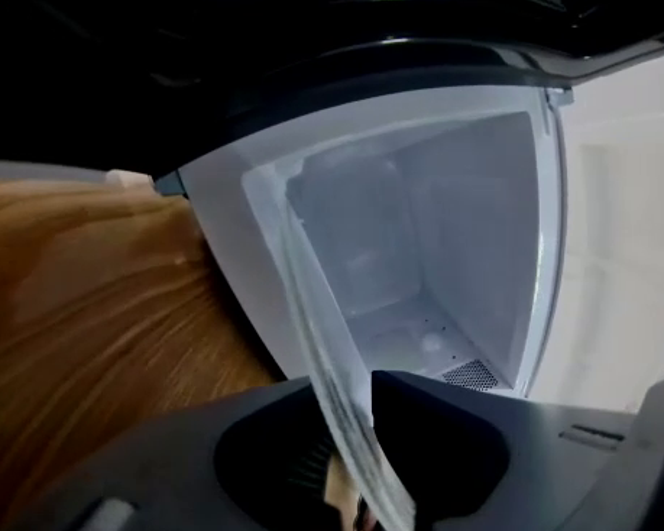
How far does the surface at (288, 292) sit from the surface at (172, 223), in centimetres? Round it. 7 centimetres
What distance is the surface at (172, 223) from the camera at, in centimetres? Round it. 10 centimetres
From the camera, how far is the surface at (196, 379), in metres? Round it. 0.08 metres
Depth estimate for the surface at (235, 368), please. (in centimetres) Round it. 12 centimetres
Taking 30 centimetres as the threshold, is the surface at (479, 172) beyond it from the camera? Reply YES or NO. NO
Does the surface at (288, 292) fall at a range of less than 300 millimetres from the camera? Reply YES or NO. YES
